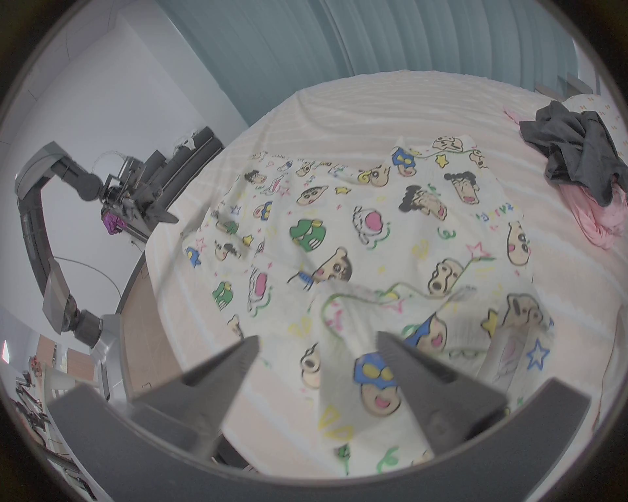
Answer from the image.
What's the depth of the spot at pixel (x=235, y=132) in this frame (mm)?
1833 mm
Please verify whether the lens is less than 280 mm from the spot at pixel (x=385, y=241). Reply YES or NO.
YES
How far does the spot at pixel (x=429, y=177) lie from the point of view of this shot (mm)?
184 mm
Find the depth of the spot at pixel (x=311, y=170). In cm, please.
29.5 cm
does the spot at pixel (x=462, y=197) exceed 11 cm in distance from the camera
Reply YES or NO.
YES
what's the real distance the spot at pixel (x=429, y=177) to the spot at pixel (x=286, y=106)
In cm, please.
95.8 cm
